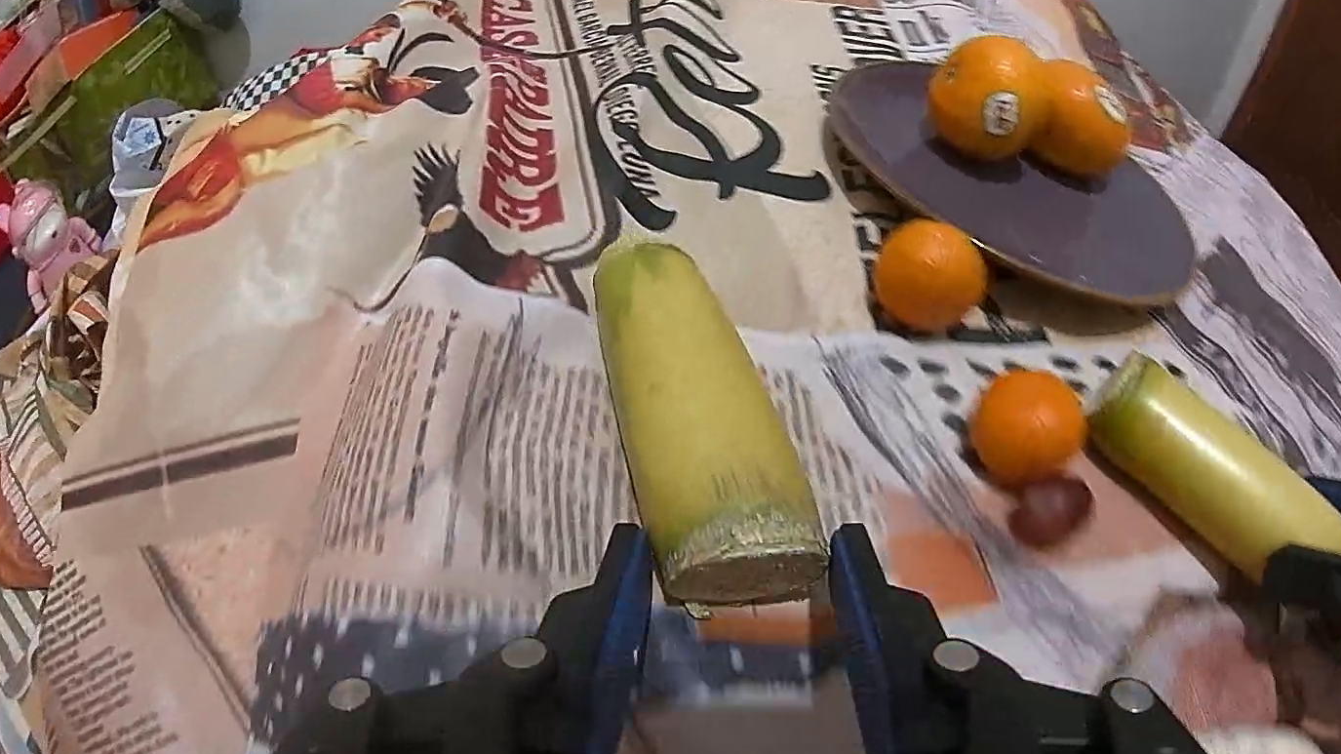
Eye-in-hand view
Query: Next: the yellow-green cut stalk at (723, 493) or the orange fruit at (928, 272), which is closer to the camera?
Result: the yellow-green cut stalk
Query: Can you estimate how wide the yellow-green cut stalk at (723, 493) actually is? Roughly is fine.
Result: approx. 3 cm
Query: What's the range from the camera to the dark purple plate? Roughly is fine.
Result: approx. 24 cm
